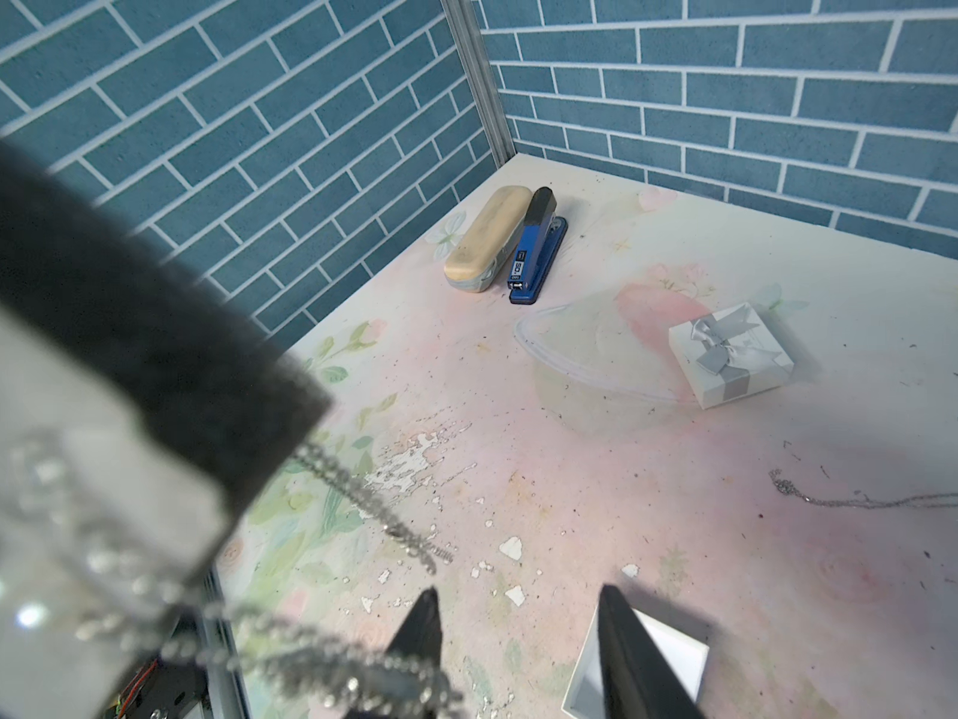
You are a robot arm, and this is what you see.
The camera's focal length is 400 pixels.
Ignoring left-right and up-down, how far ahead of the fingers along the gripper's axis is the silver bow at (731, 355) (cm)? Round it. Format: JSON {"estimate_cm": 26}
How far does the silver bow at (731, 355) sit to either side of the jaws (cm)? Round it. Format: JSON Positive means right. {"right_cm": 19}
